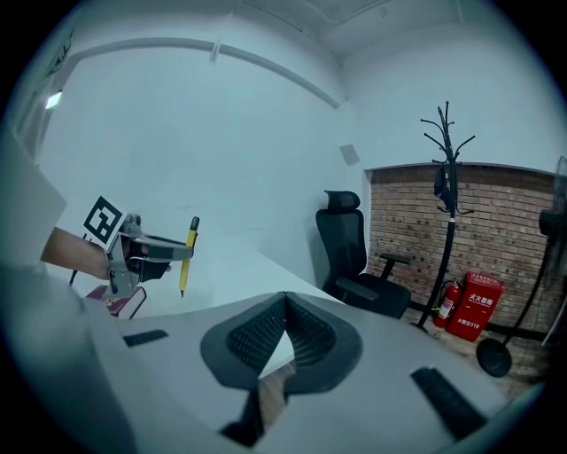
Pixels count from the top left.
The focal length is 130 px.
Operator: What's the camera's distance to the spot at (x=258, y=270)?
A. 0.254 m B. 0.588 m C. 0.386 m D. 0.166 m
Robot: B. 0.588 m
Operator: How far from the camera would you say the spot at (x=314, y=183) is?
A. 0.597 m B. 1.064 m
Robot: B. 1.064 m
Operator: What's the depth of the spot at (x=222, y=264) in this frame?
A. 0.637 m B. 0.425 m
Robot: A. 0.637 m
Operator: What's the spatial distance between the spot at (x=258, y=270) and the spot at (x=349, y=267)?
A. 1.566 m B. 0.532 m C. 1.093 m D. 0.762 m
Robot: D. 0.762 m
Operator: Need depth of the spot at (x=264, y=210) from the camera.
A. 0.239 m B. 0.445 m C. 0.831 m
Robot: C. 0.831 m
